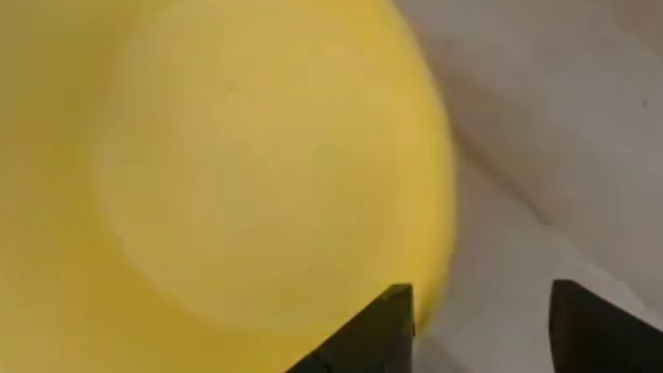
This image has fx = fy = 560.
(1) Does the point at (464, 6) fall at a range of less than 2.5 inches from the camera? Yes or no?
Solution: no
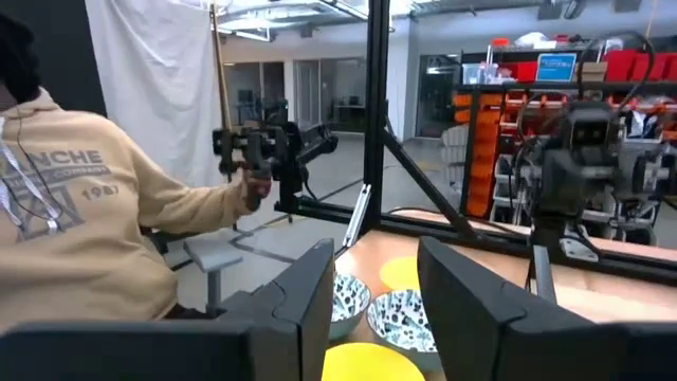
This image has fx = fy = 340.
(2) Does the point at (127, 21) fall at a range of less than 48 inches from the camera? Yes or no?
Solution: no
